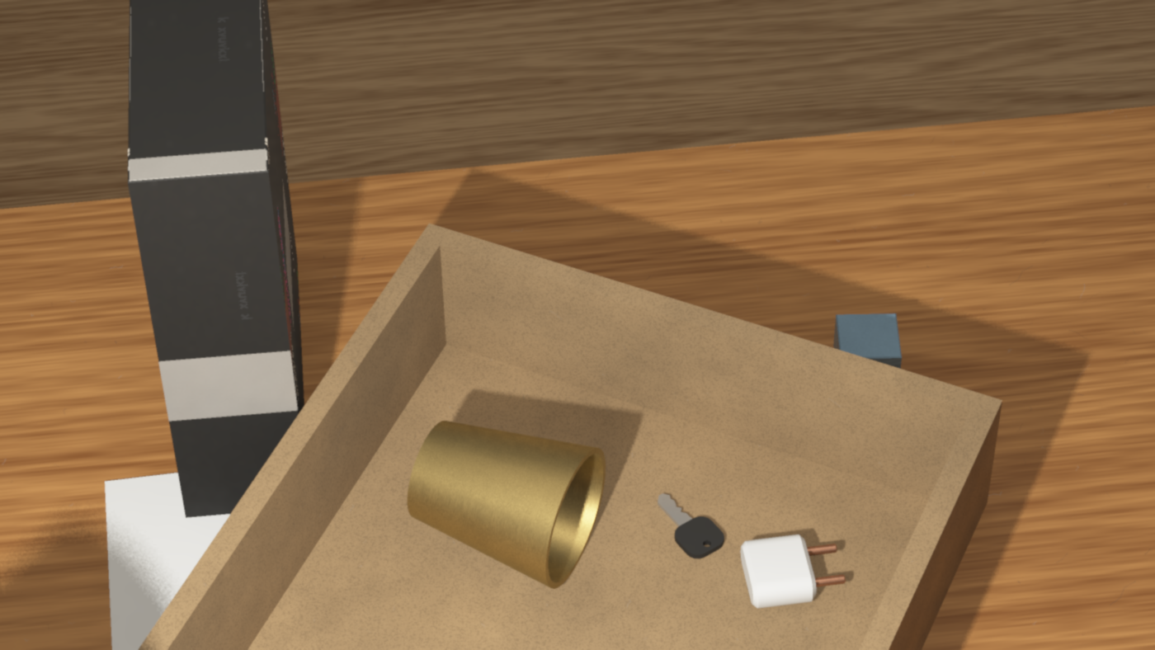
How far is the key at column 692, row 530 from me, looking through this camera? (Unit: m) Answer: 1.4
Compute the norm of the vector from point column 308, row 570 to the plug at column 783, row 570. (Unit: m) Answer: 0.2
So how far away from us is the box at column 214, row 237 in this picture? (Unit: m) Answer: 1.2
